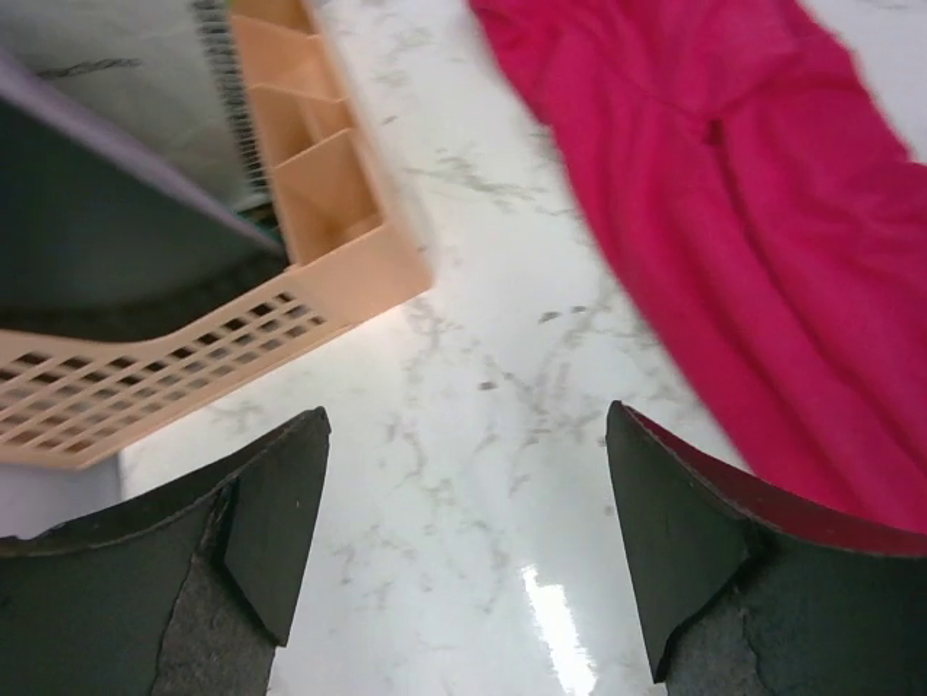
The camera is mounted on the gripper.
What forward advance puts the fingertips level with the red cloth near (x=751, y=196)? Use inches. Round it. 8 inches
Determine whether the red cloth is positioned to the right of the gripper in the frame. Yes
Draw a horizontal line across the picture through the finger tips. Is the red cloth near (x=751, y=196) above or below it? Above
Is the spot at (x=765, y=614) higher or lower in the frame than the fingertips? Lower
